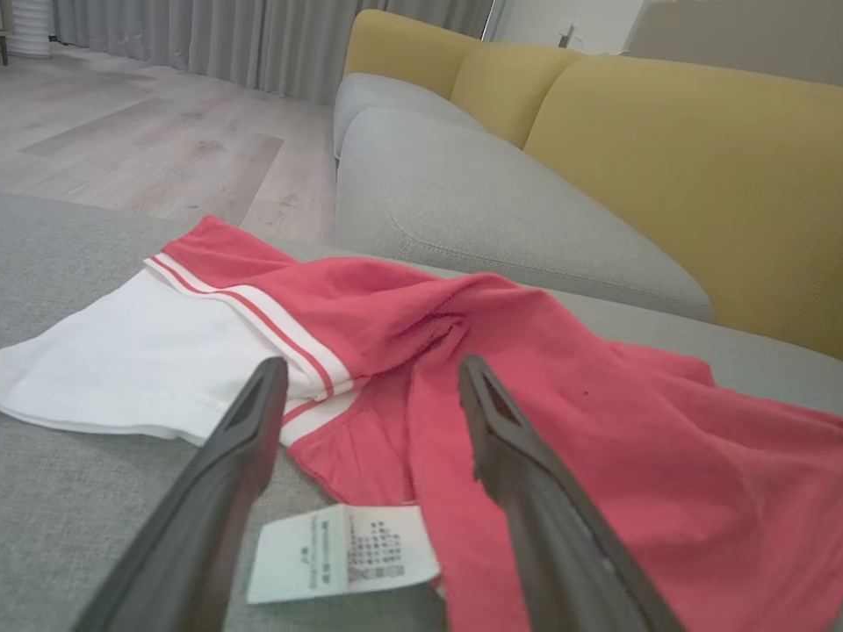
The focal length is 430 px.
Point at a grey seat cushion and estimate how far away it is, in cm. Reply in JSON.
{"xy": [485, 210], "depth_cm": 63.8}
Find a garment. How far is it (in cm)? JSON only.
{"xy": [598, 421], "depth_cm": 18.6}
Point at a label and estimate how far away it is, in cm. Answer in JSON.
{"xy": [339, 549], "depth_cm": 14.2}
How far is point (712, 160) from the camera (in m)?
0.760
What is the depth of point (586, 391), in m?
0.194
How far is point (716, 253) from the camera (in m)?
0.721
